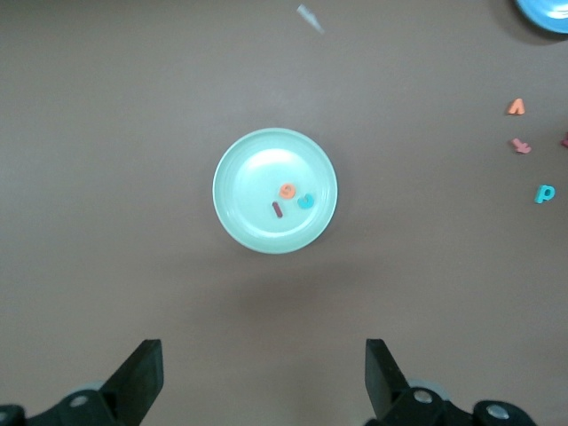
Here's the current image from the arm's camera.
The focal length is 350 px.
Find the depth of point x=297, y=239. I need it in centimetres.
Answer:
Around 56.4 centimetres.
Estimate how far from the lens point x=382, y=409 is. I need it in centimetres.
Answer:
The camera is 12.3 centimetres from point x=382, y=409.
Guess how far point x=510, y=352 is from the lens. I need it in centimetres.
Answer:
That's 62.1 centimetres.
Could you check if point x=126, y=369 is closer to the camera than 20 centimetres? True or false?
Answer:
true
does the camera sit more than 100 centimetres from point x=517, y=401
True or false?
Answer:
false
